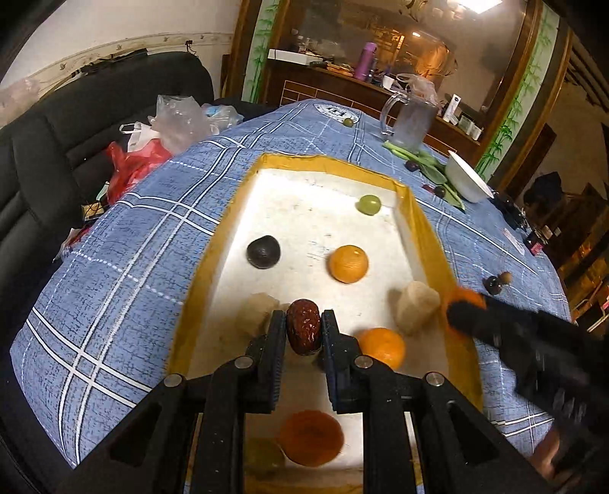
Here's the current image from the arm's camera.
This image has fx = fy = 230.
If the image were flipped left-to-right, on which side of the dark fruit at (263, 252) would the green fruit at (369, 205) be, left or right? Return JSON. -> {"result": "left"}
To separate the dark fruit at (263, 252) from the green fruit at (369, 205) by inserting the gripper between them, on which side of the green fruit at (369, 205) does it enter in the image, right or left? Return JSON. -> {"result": "left"}
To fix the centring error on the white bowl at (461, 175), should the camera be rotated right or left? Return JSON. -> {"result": "right"}
